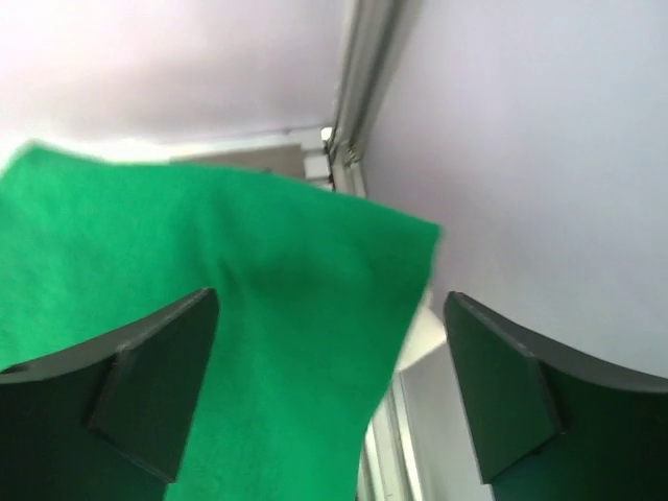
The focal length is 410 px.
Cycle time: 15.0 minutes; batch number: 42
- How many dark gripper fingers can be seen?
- Two
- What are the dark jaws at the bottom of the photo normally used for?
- They are used for gripping and holding things.
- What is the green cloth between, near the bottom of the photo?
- The two gripper fingers
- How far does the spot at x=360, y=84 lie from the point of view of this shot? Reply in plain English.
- Approximately 33.3 centimeters.
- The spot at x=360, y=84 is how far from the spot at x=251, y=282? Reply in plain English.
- roughly 20.5 centimeters
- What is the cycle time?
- The cycle time is 15.0 minutes.
